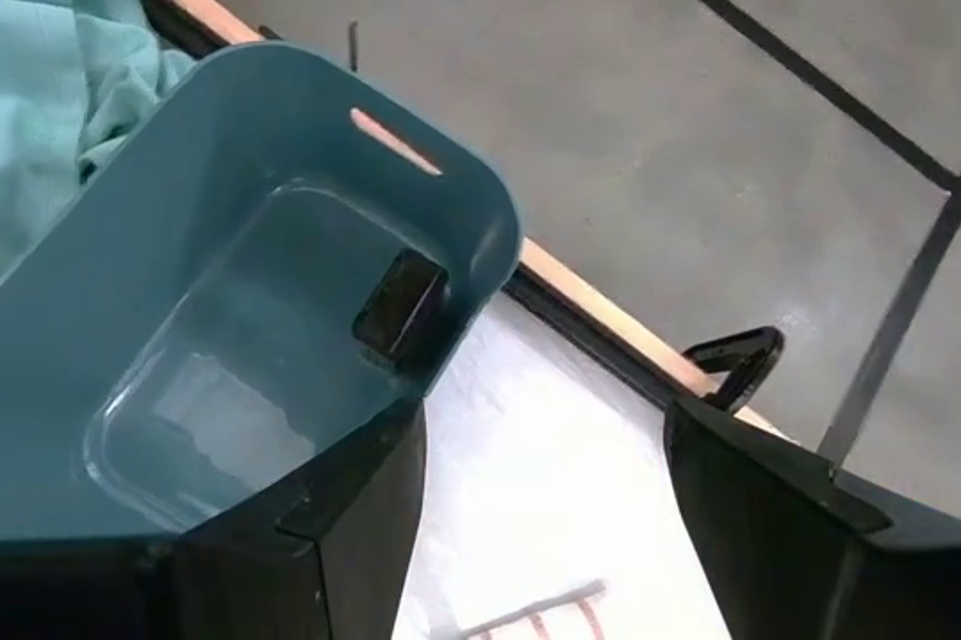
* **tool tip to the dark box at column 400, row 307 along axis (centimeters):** 20.6
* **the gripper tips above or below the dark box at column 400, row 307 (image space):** below
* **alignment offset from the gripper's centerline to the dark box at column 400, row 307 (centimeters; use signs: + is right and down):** [-6.5, 4.9]
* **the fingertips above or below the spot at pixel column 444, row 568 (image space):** above
